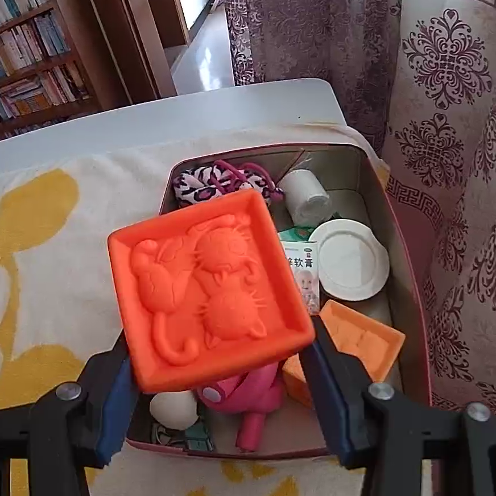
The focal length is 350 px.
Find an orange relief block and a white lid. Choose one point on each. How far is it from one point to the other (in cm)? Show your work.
Orange relief block: at (209, 301), depth ~ 10.0 cm
White lid: at (351, 255), depth ~ 25.1 cm
Offset across the image ~ 10.1 cm
Depth offset = 25.1 - 10.0 = 15.1 cm
Distance = sqrt(offset across the image**2 + depth offset**2) = sqrt(10.1**2 + 15.1**2) = 18.2 cm
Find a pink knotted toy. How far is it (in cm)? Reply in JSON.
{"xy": [253, 393], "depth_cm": 18.1}
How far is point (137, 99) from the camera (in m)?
1.595
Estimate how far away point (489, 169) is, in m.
0.262
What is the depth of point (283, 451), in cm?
19.3
